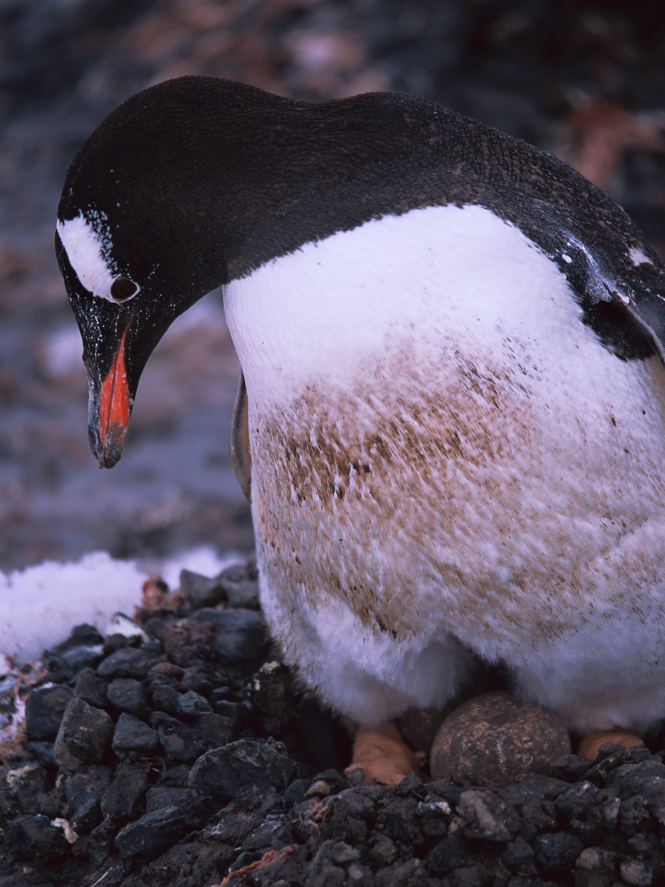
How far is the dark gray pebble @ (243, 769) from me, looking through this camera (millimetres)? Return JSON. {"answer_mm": 579}
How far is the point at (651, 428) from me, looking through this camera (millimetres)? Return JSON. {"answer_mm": 576}
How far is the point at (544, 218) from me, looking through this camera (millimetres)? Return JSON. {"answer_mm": 579}
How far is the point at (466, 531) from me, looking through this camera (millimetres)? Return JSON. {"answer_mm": 564}
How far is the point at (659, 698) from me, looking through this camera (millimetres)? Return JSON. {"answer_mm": 602}
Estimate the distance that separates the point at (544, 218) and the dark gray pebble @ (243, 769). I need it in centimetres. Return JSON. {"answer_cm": 29.1}
